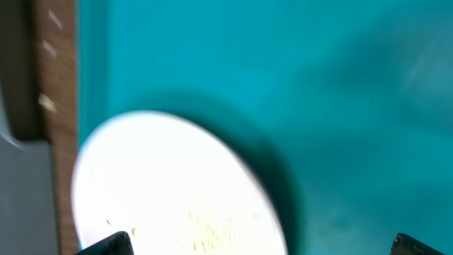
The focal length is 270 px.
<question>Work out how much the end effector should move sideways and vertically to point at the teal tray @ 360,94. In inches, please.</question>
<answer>right: 2.1 in, then up: 1.5 in</answer>
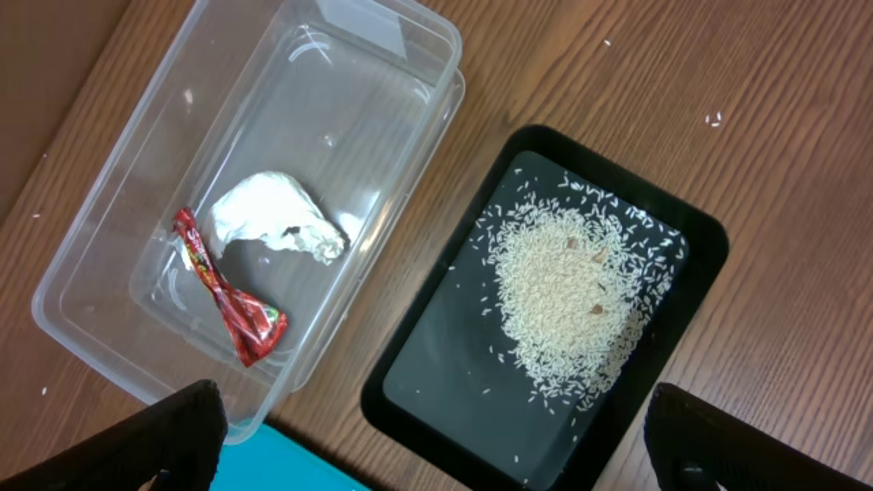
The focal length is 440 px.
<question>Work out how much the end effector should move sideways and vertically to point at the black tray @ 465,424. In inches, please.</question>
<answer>right: 1.0 in, then down: 8.9 in</answer>
